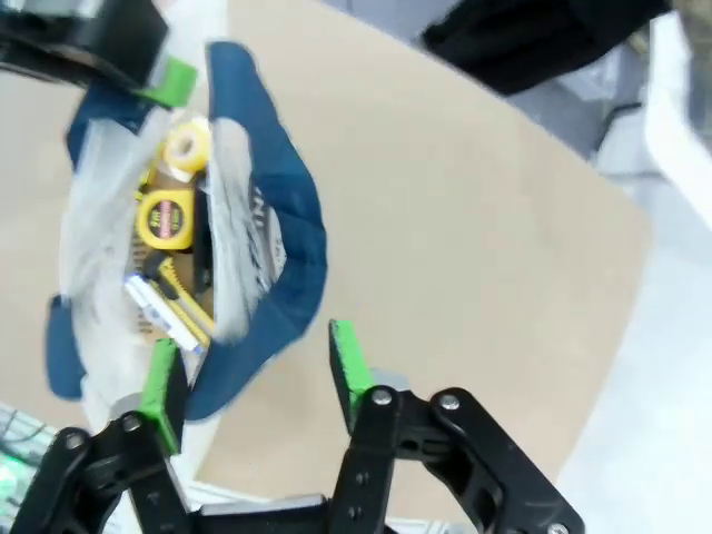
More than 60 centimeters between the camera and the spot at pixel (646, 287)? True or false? false
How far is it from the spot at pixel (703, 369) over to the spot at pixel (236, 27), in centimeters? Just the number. 69.3
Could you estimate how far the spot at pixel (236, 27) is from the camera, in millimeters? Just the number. 271
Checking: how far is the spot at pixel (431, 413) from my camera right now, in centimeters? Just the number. 9.9
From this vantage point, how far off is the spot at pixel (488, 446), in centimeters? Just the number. 8.5
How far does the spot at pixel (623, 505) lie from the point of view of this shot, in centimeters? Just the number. 42.0
